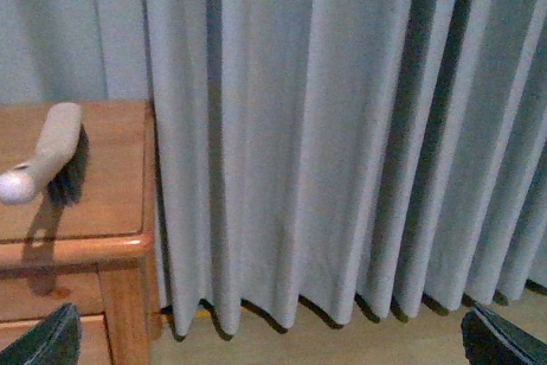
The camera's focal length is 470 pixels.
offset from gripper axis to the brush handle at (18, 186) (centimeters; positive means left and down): [17.5, 9.5]
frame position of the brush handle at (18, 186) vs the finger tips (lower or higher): higher
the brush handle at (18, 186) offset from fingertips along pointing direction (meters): 0.254
